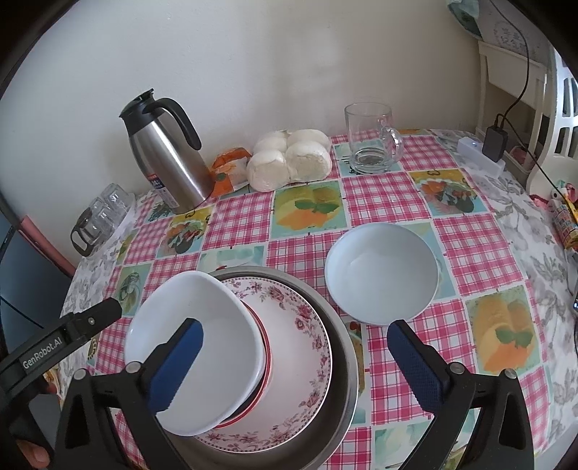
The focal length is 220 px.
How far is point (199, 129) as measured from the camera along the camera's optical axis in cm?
47.9

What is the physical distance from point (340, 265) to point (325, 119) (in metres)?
0.42

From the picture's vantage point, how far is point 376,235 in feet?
0.77

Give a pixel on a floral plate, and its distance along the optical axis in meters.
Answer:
[307, 318], 0.206 meters

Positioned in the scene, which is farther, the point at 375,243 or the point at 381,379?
the point at 375,243

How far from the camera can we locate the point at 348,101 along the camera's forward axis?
0.43 metres

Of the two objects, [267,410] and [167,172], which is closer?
[267,410]

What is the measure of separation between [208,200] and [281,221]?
0.20 meters

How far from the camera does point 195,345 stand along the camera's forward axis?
96 millimetres

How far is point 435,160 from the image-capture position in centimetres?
34.3

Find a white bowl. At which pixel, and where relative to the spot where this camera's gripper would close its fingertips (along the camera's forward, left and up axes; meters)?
(202, 307), offset (0.029, 0.071, -0.004)

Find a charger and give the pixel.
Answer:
(495,141)

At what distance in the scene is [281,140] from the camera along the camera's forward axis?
373mm

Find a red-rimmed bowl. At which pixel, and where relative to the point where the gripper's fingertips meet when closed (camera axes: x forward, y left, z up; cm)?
(285, 362), offset (7.1, 0.8, -6.9)

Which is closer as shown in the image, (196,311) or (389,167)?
(196,311)

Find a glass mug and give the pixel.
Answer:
[372,141]

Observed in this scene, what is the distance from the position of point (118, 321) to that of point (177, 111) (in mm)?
399

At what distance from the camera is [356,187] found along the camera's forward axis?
346 millimetres

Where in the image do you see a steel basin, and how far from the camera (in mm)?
(341, 347), 172 mm

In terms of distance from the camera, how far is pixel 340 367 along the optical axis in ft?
0.54

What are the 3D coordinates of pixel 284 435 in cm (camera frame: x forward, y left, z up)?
(13.7, 0.7, -14.8)

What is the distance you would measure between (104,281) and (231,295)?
0.50 metres

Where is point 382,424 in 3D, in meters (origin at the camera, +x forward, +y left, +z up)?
(0.158, -0.088, -0.167)
